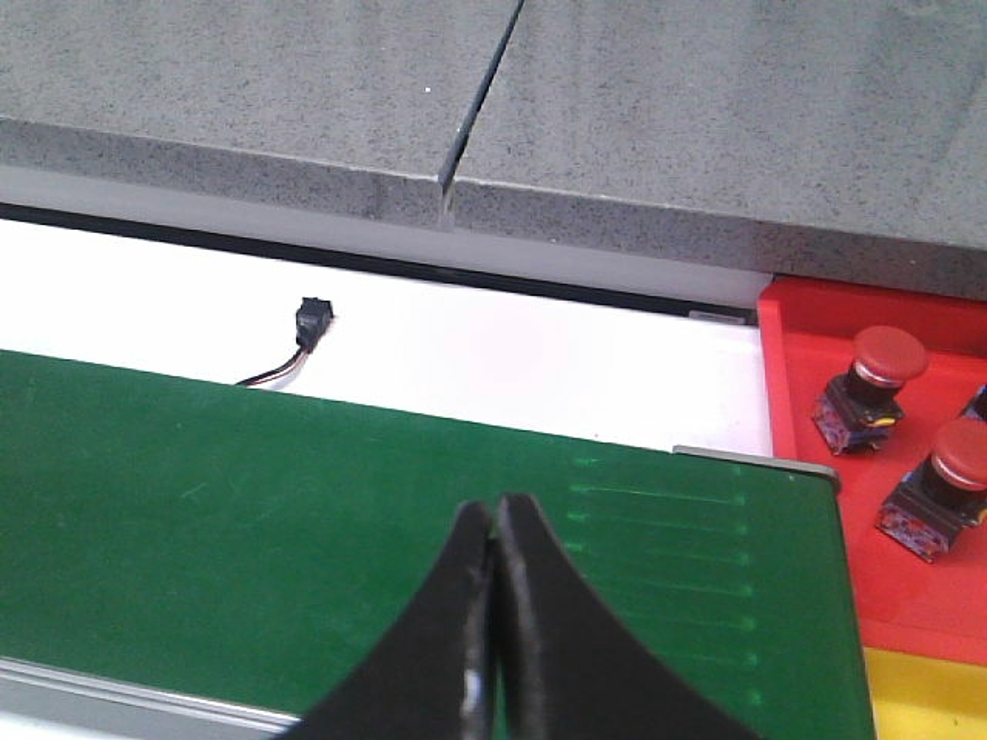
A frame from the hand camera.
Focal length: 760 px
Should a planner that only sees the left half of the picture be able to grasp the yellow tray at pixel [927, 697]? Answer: No
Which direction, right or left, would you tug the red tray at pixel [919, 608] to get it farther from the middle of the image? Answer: Right
